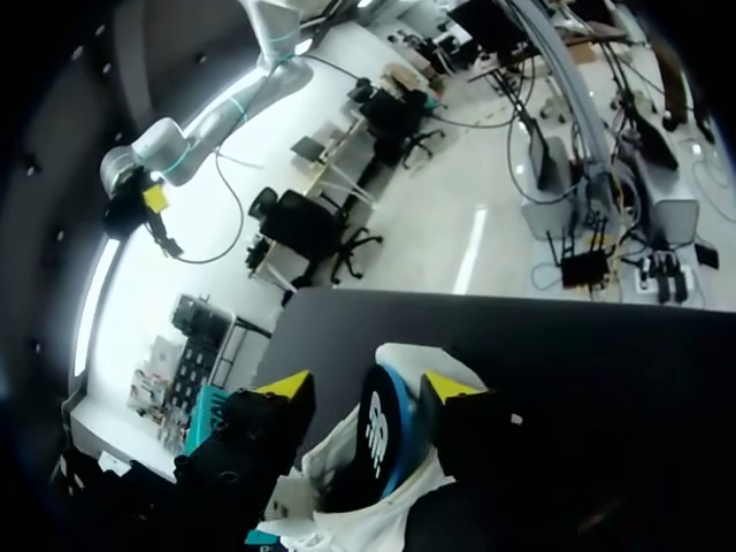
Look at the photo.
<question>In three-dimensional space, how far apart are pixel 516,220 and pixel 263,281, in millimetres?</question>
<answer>About 2650 millimetres.</answer>
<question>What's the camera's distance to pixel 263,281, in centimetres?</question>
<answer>It's about 274.0 centimetres away.</answer>
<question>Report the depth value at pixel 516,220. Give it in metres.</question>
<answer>It's roughly 1.121 metres from the lens.</answer>
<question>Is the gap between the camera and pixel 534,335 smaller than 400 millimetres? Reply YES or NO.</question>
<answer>YES</answer>
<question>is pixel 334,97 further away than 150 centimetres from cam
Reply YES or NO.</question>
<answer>YES</answer>
